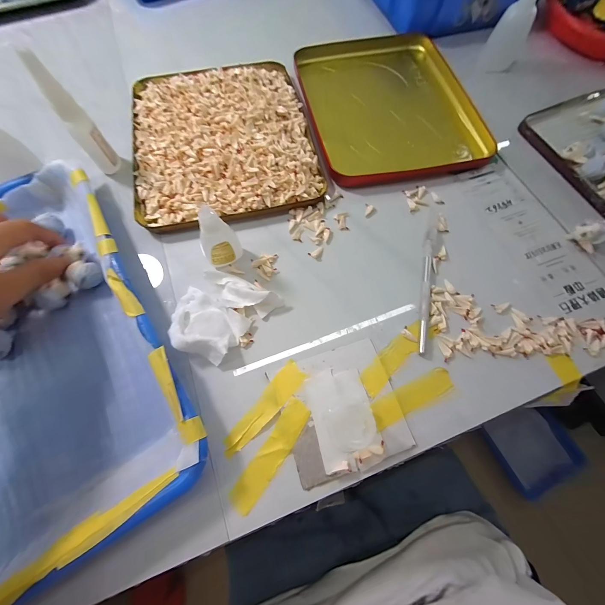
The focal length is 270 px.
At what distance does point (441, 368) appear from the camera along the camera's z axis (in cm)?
22.9

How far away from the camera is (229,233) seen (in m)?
0.238

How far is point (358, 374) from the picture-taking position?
22.3 centimetres

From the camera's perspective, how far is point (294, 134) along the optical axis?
31.7 cm

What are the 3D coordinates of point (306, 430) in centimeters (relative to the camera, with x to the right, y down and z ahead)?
(0.3, 9.9, 20.7)

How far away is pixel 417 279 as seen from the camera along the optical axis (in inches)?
10.09

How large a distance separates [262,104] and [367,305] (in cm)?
27.2

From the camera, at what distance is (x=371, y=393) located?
0.217 meters

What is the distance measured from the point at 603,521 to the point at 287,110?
144.5 cm

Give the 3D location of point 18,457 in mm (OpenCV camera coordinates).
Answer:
(-207, 113, 193)

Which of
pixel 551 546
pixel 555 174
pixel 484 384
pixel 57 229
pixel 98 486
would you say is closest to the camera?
pixel 98 486

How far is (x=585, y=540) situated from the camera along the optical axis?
2.895 ft

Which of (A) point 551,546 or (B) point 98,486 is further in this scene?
(A) point 551,546

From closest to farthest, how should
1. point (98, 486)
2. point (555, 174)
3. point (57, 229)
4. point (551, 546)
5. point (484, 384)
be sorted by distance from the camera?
point (98, 486) → point (484, 384) → point (57, 229) → point (555, 174) → point (551, 546)

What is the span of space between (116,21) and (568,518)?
1738 millimetres

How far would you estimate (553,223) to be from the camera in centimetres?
28.3

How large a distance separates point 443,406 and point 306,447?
118 mm

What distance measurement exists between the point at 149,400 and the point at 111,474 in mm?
53

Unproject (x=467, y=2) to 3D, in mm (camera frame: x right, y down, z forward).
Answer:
(229, -417, 369)

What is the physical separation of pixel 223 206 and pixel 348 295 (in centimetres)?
16.0

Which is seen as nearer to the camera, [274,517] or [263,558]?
[274,517]

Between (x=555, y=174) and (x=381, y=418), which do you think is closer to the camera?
(x=381, y=418)

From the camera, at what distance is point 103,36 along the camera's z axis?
1.368 feet
